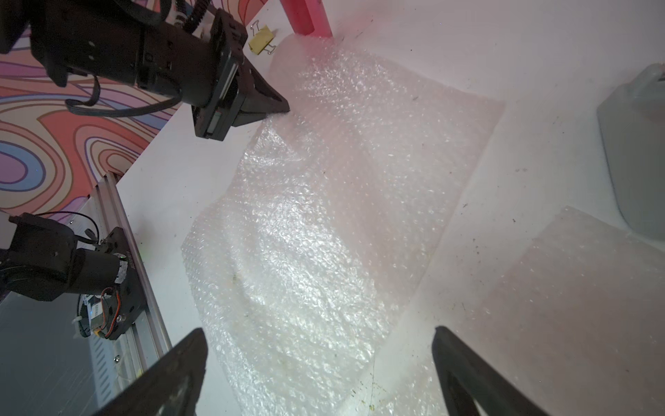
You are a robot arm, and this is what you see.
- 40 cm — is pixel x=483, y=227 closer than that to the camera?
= yes
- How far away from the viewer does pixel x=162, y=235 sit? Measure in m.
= 0.398
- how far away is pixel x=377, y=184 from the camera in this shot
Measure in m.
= 0.280
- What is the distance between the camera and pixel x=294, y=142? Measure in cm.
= 35.9
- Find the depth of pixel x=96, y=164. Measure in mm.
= 532
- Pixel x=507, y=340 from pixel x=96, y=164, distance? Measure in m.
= 0.775
